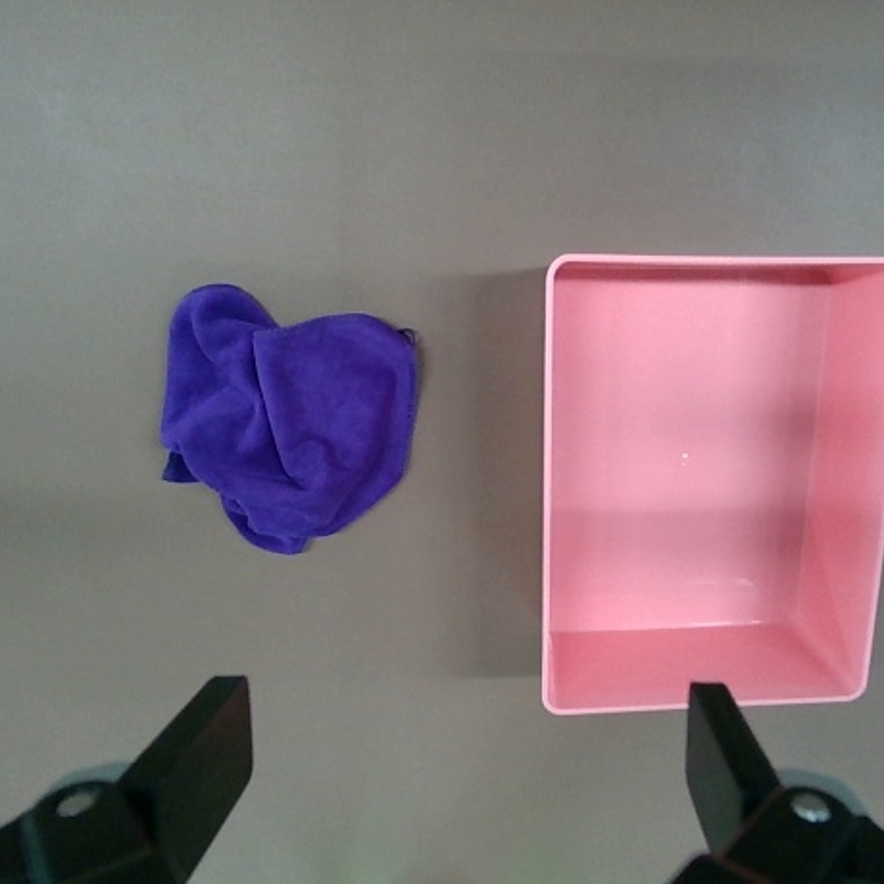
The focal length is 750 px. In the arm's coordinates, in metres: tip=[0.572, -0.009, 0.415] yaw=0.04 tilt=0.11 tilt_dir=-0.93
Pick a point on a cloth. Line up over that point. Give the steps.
Cloth: pixel (287, 417)
Where the gripper would land: (471, 391)
Offset right in the image ≈ -0.134 m
Offset up in the image ≈ -0.013 m
Image right, in the arm's axes = (cos(yaw), sin(yaw)) = (cos(0.04), sin(0.04)) = (0.999, 0.040)
Image up, in the arm's axes = (-sin(yaw), cos(yaw)) = (-0.040, 0.999)
Move = offset right × image right + offset up × image up = -0.134 × (0.999, 0.040) + (-0.013) × (-0.040, 0.999) = (-0.133, -0.018) m
Target = tip + move = (0.572, -0.009) + (-0.133, -0.018) = (0.439, -0.027) m
Length of the move = √((-0.133)² + (-0.018)²) = 0.134 m
Lined up to begin with (within 0.02 m)? 0.134 ≥ 0.02, so no
